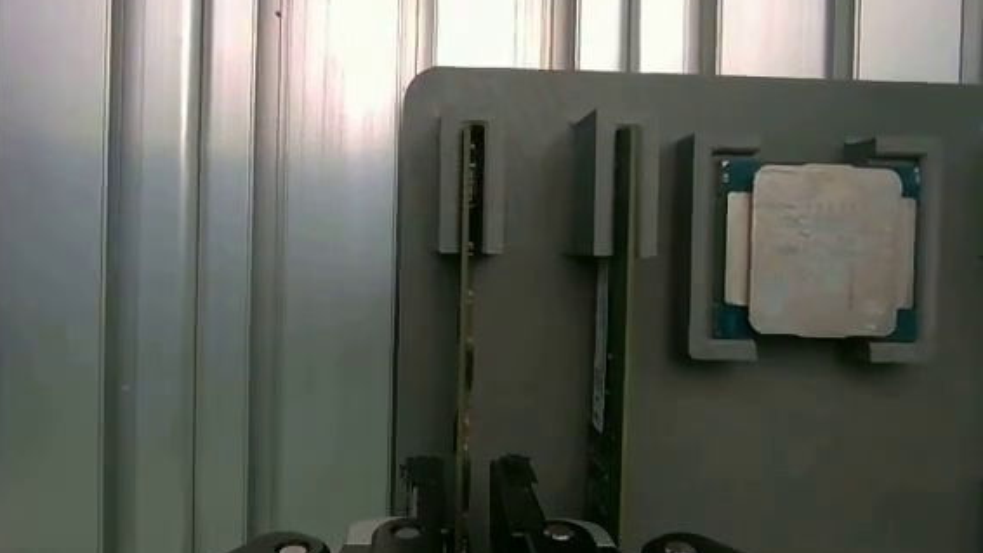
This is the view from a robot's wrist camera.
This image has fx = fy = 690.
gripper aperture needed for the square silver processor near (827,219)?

About 3.9 cm, judging by the image.

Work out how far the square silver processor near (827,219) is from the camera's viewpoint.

17.0 cm.

